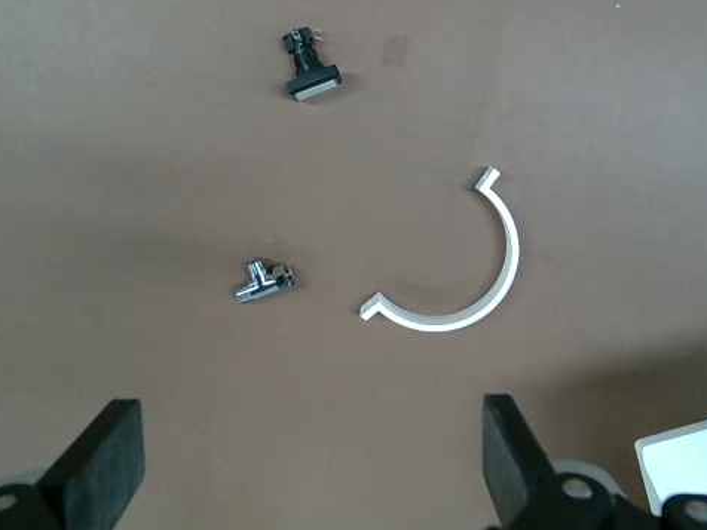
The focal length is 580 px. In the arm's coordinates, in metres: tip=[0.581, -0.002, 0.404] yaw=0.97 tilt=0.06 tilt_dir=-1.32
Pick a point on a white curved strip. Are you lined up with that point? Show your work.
White curved strip: pixel (379, 305)
Where the gripper would land: (358, 200)
Gap right in the image ≈ 0.019 m
Gap up in the image ≈ -0.101 m
Image right, in the arm's axes = (cos(yaw), sin(yaw)) = (cos(0.97), sin(0.97)) = (0.565, 0.825)
Image up, in the arm's axes = (-sin(yaw), cos(yaw)) = (-0.825, 0.565)
Move = gap right × image right + gap up × image up = 0.019 × (0.565, 0.825) + (-0.101) × (-0.825, 0.565) = (0.094, -0.041) m
Target = tip + move = (0.581, -0.002) + (0.094, -0.041) = (0.675, -0.043) m
Distance to move = √(0.094² + (-0.041)²) = 0.103 m
Lined up (within 0.02 m)? 0.103 ≥ 0.02, so no
